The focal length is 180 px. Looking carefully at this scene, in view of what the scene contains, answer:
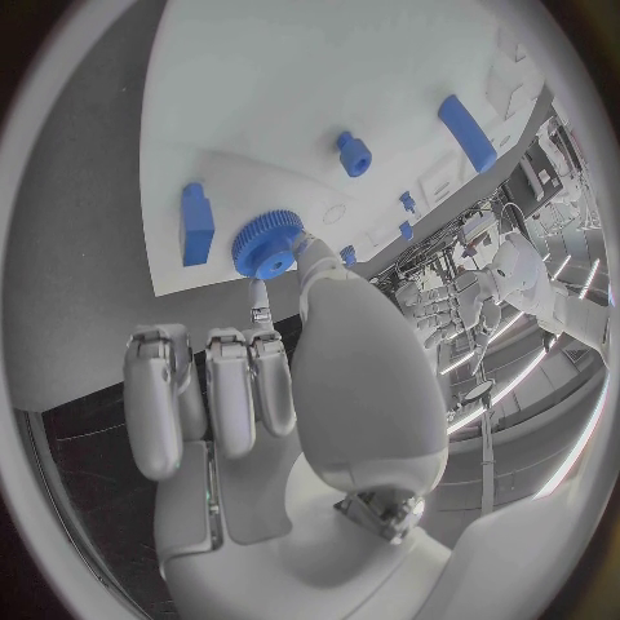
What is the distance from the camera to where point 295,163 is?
0.072 meters

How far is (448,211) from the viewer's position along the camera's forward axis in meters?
0.335

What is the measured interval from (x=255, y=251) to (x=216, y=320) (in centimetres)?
17.2

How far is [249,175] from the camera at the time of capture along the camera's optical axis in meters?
0.079

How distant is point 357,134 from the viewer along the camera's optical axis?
68mm

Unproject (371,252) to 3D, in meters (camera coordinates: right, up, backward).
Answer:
(0.134, 0.093, -0.330)

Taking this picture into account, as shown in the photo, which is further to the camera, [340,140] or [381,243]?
[381,243]

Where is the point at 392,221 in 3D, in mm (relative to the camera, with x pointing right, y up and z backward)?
(132, 107, -232)

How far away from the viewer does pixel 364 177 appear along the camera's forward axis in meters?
0.114

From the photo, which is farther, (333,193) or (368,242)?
(368,242)

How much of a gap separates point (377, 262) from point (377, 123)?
1.510 ft

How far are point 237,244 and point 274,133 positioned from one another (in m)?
0.075

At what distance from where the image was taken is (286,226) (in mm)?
116

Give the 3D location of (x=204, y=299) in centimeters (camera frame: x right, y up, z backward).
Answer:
(-11.7, 1.0, -18.4)

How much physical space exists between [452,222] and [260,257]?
0.720 metres

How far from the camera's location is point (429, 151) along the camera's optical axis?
11.1 centimetres

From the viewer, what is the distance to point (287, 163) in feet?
0.230

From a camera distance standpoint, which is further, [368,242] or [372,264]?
[372,264]

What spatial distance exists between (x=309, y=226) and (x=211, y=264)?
0.293 ft

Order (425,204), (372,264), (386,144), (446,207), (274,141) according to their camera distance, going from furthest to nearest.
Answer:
(372,264)
(446,207)
(425,204)
(386,144)
(274,141)

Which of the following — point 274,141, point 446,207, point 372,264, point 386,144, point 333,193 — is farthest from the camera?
point 372,264

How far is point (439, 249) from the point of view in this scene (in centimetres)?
59.9

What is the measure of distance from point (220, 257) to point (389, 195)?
17.4cm
